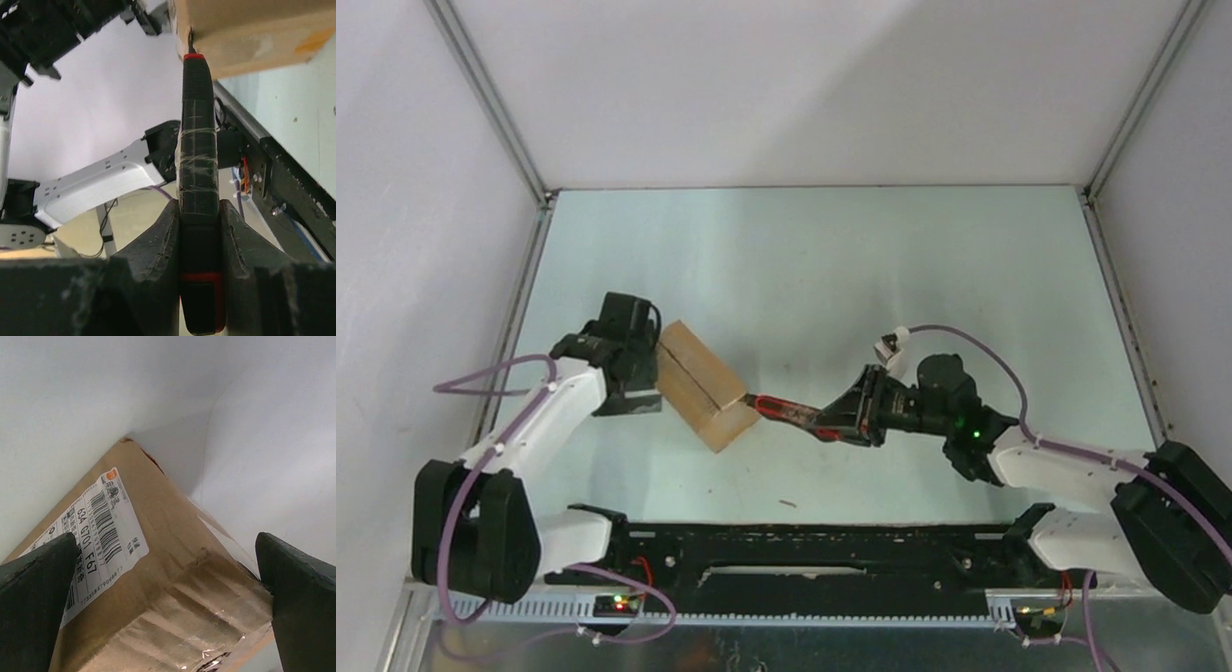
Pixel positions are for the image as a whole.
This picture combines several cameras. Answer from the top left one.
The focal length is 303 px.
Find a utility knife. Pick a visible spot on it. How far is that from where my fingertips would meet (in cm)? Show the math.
Where the fingertips would meet: pixel (201, 204), depth ≈ 14.9 cm
Utility knife: pixel (197, 140), depth ≈ 13.8 cm
Forward = object depth - fingertip depth = 13.8 - 14.9 = -1.1 cm
Right of the fingertips ≈ -0.2 cm
Down from the fingertips ≈ -3.1 cm
Distance = √(forward² + right² + down²) = √((-1.1)² + (-0.2)² + (-3.1)²) = 3.3 cm
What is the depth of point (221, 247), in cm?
10.3
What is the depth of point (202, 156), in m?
0.13
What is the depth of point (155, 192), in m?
0.88
